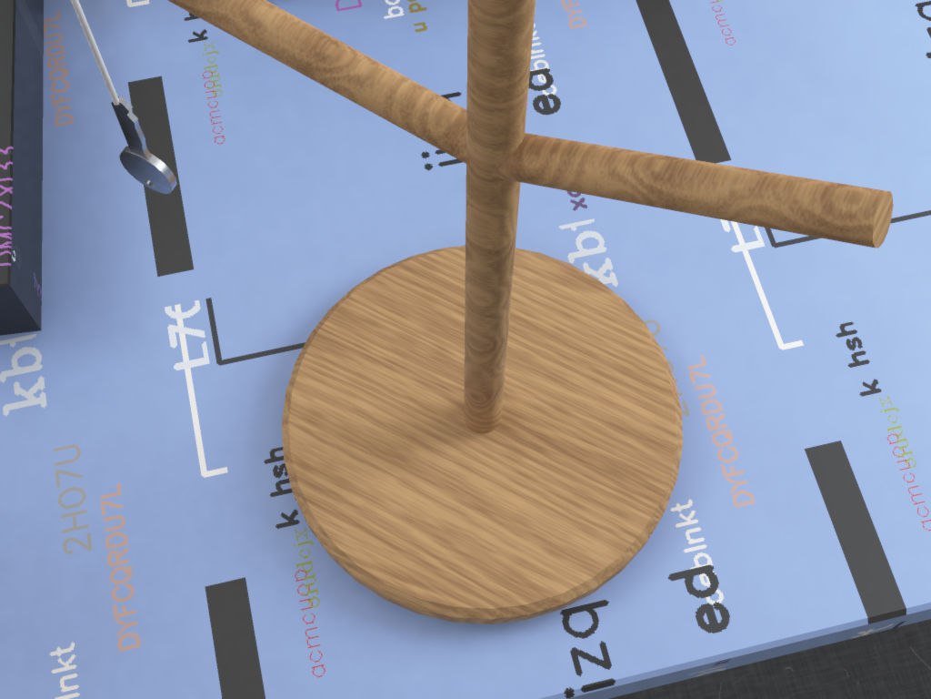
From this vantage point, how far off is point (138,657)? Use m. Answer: 0.448
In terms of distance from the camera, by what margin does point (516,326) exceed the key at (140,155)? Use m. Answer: 0.064
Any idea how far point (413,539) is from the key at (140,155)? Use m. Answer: 0.166
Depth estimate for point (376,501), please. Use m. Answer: 0.458
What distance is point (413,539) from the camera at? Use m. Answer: 0.453
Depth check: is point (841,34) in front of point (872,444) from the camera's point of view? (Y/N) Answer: N
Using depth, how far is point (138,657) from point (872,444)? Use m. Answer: 0.287
